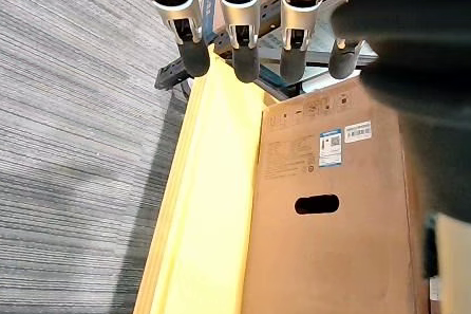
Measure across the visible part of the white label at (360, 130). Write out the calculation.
Real span ~ 4.3 cm
Edges: (344, 134), (371, 129)
Span in the image = sqrt((371 - 344)**2 + (134 - 129)**2) = 27 px
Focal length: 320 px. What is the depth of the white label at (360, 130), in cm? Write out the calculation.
Depth = focal length * real span / span in the image = 320 * 4.3 / 27 = 51.0 cm
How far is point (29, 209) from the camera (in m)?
0.493
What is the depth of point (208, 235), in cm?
50.8
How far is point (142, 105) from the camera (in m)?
0.668
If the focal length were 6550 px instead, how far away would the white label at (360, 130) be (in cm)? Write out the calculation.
Depth = focal length * real span / span in the image = 6550 * 4.3 / 27 = 1043.1 cm
